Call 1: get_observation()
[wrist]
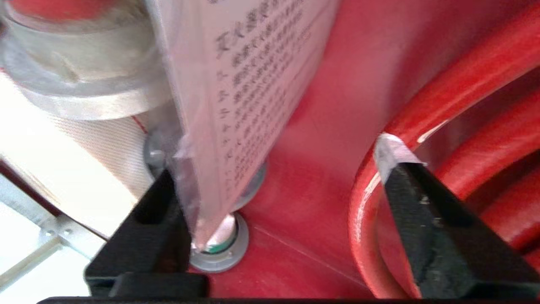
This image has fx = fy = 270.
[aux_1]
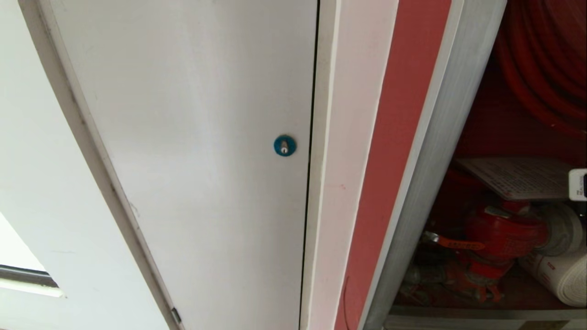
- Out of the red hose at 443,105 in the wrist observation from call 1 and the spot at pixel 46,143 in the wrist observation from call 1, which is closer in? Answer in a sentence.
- It's the red hose at 443,105 in the wrist observation from call 1.
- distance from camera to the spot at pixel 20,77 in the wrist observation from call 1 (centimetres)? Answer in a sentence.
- It's about 13 cm away.
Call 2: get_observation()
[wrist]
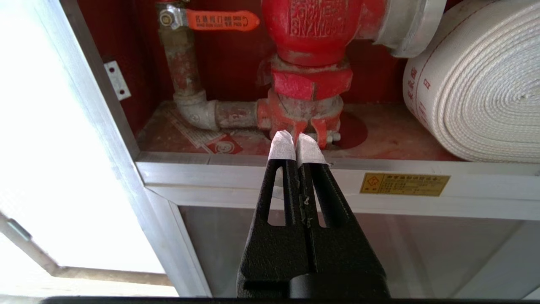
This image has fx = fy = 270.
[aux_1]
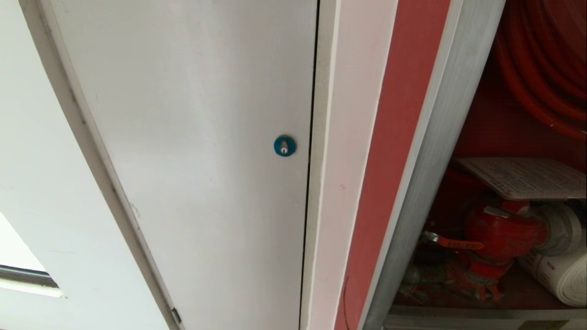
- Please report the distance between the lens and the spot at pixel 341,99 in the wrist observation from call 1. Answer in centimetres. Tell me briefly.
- Close to 19 cm.
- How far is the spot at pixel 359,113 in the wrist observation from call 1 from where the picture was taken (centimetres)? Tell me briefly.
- Looks like 20 cm.
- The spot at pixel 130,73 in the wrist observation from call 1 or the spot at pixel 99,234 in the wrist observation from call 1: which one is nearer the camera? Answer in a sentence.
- The spot at pixel 130,73 in the wrist observation from call 1 is the nearer one.
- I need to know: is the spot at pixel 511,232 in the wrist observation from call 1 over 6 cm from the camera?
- Yes
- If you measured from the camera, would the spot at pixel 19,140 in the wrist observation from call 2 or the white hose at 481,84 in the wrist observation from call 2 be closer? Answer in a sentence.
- Pretty sure it's the white hose at 481,84 in the wrist observation from call 2.
